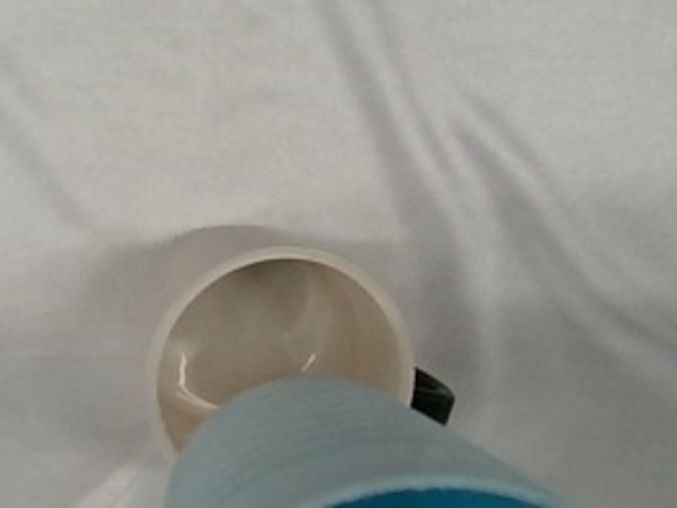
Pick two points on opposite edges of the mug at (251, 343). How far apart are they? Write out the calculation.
Physical size ≈ 10.5 cm
Edge pixels: (151, 365), (397, 311)
Size in pixels = √((397 − 151)² + (365 − 311)²) = 252 px
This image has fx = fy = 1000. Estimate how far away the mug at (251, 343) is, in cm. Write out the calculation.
Distance from the camera = focal length × physical size ÷ size in pixels = 1000 × 10.5 ÷ 252 = 41.7 cm
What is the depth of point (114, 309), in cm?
41.3
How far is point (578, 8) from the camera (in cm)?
42.5
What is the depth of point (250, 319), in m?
0.424
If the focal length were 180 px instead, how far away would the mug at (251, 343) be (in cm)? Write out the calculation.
Distance from the camera = focal length × physical size ÷ size in pixels = 180 × 10.5 ÷ 252 = 7.5 cm
